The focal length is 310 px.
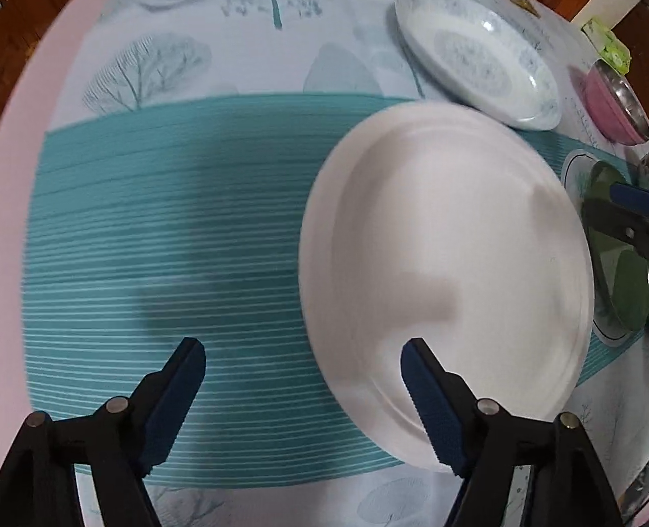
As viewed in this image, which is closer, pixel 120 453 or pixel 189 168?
pixel 120 453

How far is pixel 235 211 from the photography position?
15.7 cm

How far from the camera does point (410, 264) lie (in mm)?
169

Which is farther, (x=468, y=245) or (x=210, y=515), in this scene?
(x=468, y=245)

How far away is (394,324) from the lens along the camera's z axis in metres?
0.161

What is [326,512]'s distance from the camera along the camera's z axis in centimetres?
13.5

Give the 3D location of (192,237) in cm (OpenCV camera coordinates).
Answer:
(-6.7, -1.3, 15.0)

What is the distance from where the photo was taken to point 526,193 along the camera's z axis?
199 mm

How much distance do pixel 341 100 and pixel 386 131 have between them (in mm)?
37

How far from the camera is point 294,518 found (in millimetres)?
131

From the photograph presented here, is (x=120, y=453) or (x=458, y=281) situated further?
(x=458, y=281)

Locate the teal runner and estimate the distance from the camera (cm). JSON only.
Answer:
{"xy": [160, 232], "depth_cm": 14.7}

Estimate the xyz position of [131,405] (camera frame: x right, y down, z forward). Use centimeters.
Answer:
(-5.1, 3.9, 6.6)

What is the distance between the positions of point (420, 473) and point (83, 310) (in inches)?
8.41

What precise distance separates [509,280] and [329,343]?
127 mm

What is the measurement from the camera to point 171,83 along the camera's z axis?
0.538 ft

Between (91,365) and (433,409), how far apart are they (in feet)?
0.540

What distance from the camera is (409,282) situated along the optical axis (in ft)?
0.547
